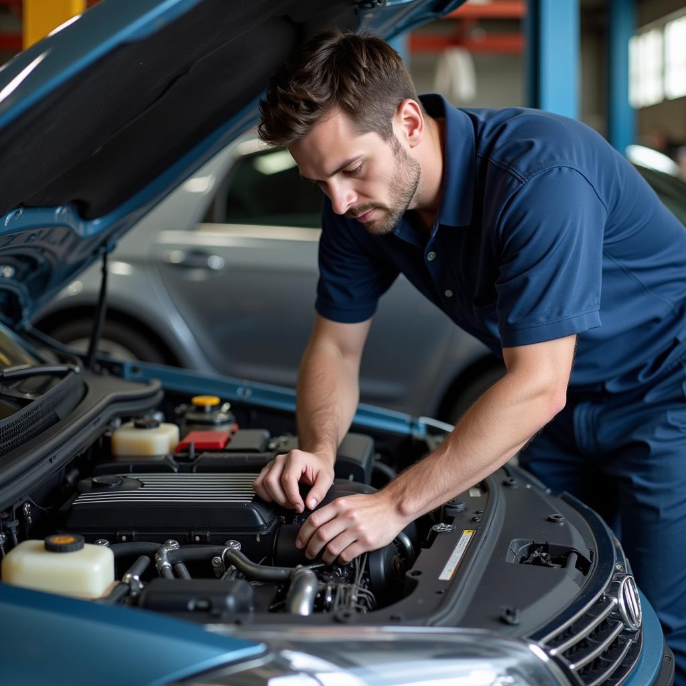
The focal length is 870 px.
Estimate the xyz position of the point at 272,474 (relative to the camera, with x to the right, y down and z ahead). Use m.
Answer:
(-0.13, 0.23, 1.55)

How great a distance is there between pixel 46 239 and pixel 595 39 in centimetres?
1620

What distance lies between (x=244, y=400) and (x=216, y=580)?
3.45ft

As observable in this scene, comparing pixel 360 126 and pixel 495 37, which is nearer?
pixel 360 126

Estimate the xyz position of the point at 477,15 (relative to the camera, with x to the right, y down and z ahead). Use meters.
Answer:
(1.98, -4.84, 12.79)

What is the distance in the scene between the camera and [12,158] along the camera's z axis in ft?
4.35

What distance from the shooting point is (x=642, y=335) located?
1801 millimetres

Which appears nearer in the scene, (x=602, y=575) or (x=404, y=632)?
(x=404, y=632)

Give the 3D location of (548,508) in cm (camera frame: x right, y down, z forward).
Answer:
(40, 32, 168)

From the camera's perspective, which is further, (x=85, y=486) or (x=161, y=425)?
(x=161, y=425)

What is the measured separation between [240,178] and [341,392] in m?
2.09

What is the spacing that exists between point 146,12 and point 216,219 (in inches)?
103

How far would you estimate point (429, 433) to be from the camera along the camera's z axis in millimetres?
2146

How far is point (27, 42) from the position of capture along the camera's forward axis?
11.2 ft

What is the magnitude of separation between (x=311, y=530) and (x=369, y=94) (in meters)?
0.76

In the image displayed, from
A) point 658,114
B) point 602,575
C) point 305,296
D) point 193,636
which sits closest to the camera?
point 193,636

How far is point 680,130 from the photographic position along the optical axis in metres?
13.8

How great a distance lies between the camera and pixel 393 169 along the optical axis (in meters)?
1.59

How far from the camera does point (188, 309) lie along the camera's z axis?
12.3 feet

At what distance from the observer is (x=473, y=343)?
11.3 ft

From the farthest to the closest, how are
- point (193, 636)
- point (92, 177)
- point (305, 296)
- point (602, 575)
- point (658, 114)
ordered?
1. point (658, 114)
2. point (305, 296)
3. point (92, 177)
4. point (602, 575)
5. point (193, 636)

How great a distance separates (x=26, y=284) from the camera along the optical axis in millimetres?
2111

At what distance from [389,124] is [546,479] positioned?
942mm
